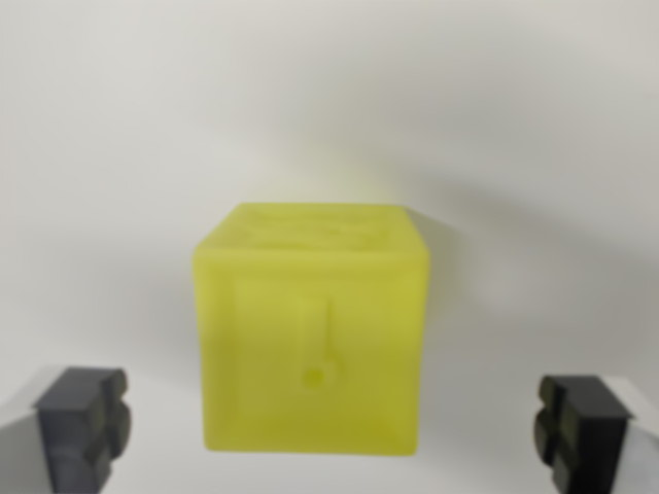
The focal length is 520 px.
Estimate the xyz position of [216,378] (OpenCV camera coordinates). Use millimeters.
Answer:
(-30, 32, 130)

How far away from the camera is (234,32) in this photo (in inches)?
6.08

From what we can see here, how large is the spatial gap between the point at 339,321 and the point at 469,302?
0.068m

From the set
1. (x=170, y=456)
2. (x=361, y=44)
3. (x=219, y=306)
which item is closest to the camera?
(x=219, y=306)

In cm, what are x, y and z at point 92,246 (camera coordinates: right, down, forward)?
(-8.0, -0.1, 17.2)

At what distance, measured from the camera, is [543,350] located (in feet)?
0.602

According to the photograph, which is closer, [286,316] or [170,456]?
[286,316]

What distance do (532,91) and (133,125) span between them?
12.2 centimetres

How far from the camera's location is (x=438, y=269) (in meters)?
0.175

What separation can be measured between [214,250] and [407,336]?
50 millimetres

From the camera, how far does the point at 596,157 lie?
165mm

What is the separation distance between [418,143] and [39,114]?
117mm

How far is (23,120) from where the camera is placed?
6.33 inches

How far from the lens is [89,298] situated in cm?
17.7

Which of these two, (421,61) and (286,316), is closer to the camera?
(286,316)

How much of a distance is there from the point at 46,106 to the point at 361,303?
0.378ft

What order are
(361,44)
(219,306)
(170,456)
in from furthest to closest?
(170,456) > (361,44) > (219,306)

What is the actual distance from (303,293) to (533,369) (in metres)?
0.104

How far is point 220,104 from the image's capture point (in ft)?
0.524

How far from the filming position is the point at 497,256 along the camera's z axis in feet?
0.570

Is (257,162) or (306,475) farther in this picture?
(306,475)

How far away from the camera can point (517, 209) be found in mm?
169

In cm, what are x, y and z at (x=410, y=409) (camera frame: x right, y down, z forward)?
(1.8, 4.0, 13.1)
